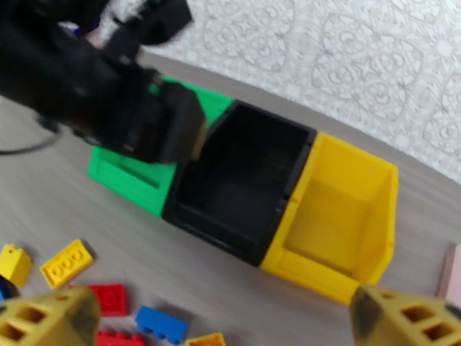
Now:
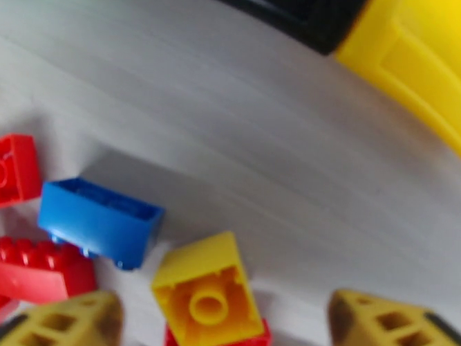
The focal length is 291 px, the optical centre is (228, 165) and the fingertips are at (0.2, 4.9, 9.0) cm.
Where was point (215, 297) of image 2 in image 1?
out of view
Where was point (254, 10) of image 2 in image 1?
[228, 250]
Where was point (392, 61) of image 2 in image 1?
[282, 264]
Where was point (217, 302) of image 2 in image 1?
out of view
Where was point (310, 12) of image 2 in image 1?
[250, 251]
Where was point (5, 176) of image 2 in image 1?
[113, 301]
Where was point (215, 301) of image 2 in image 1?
out of view
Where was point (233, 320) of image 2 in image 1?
out of view
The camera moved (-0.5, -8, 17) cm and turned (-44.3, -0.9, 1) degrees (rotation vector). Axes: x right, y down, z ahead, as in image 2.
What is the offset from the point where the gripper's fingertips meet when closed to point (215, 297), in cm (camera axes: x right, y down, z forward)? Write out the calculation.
Same point in image 1: out of view, so can't triangulate
Depth ~ 9.3 cm
Right of the camera ~ -0.4 cm
Down from the camera ~ 4.6 cm
Offset = (right, down, depth) - fingertips = (-0.4, 4.6, 9.3) - (0.2, 4.9, 9.0) = (-0.6, -0.3, 0.3) cm
Would closing now pinch that exact spot? yes
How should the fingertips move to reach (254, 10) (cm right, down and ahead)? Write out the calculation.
Same point in image 1: (228, 250)
Lens distortion: too large to triangulate
Depth ~ 10.0 cm
Right of the camera ~ 1.0 cm
Down from the camera ~ -6.0 cm
Offset = (right, down, depth) - fingertips = (1.0, -6.0, 10.0) - (0.2, 4.9, 9.0) = (0.8, -10.9, 1.0) cm
Would closing now pinch that exact spot? no
